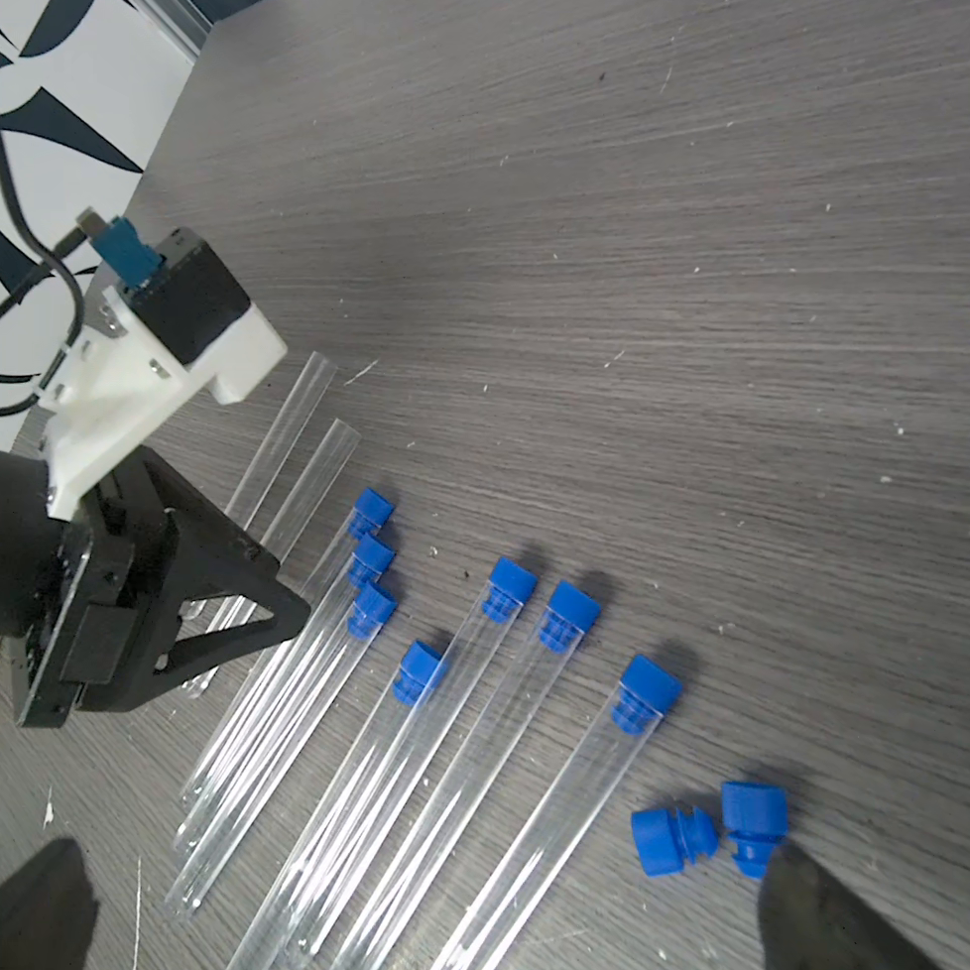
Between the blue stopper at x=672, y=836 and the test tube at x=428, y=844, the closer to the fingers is the blue stopper.
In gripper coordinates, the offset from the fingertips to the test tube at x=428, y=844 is 0.3 inches left, 5.0 inches down and 3.9 inches forward.
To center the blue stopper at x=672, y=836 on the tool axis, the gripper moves 2.4 inches right and 2.9 inches down.
